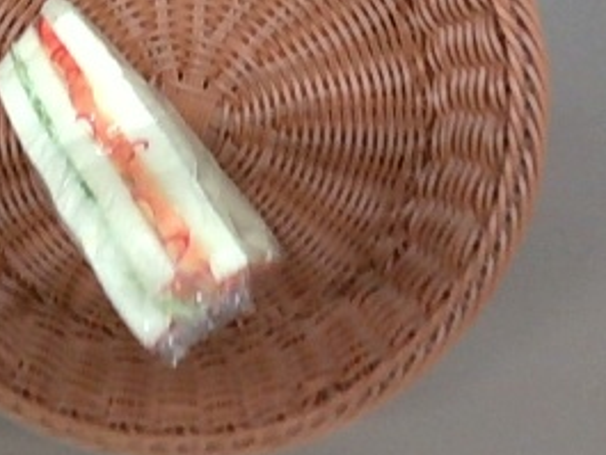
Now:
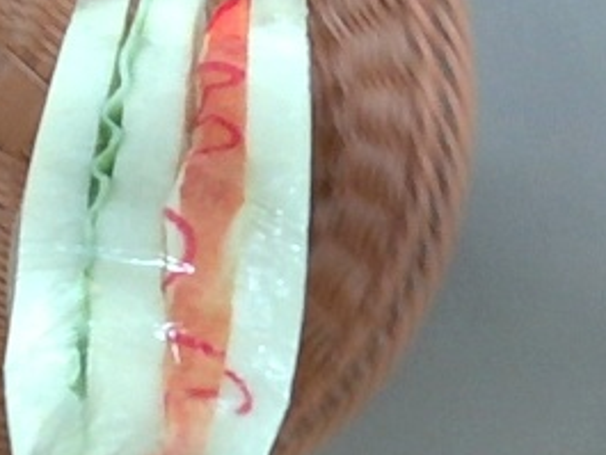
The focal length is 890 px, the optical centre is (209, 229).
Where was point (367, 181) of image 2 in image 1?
[461, 52]
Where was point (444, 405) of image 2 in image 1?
[584, 200]
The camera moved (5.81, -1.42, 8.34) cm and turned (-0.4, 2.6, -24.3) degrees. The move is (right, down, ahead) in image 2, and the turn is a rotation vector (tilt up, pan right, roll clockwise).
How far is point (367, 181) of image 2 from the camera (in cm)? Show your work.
In image 1: (461, 52)
Lens distortion: small
Corrected for the turn = (461, 52) rotated by (0.4, -2.6, 24.3) degrees = (470, 158)
Parallax in x = 470 - 367 = 103 px
Pixels from centre = 470 - 209 = 261 px
Depth = (focal length * move right - pixels from centre * move ahead) / parallax = (890 * 5.81 - 261 * 8.34) / 103 = (5170.9 - 2176.74) / 103 = 2994.16 / 103 = 29.1 cm
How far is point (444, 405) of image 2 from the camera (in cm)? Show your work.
In image 1: (584, 200)
Lens distortion: small
Corrected for the turn = (584, 200) rotated by (0.4, -2.6, 24.3) degrees = (519, 340)
Parallax in x = 519 - 444 = 75 px
Pixels from centre = 519 - 209 = 310 px
Depth = (focal length * move right - pixels from centre * move ahead) / parallax = (890 * 5.81 - 310 * 8.34) / 75 = (5170.9 - 2585.4) / 75 = 2585.5 / 75 = 34.5 cm
